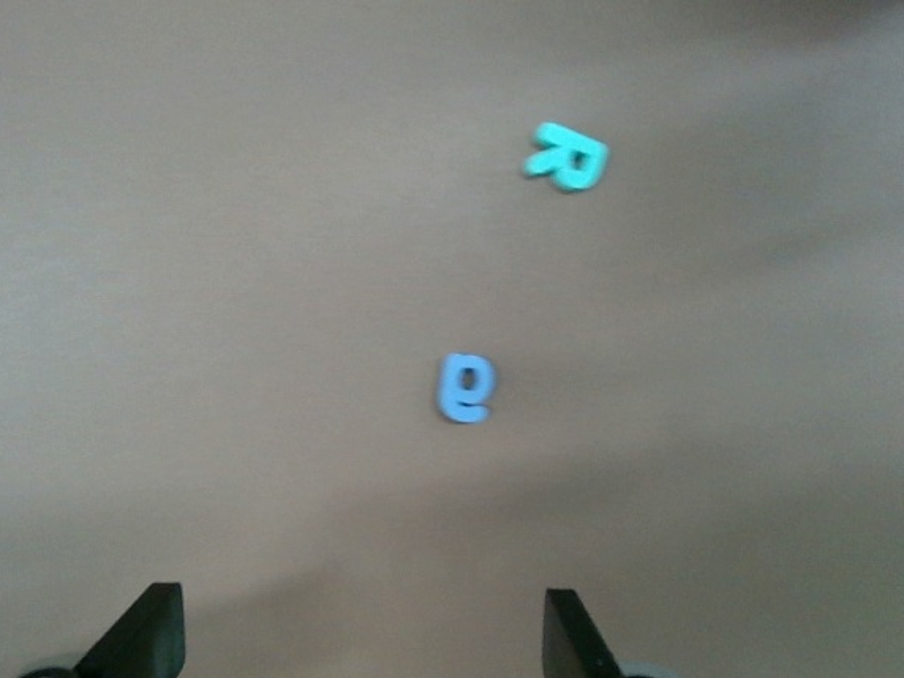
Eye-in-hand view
Input: Judging by the image, how wide do you think the blue letter near <459, 399> is, in cm? Digits only.
Output: 2.7
Input: Give me the range from the camera to the blue letter near <459, 399>. (in cm) Digits only.
Output: 29.9
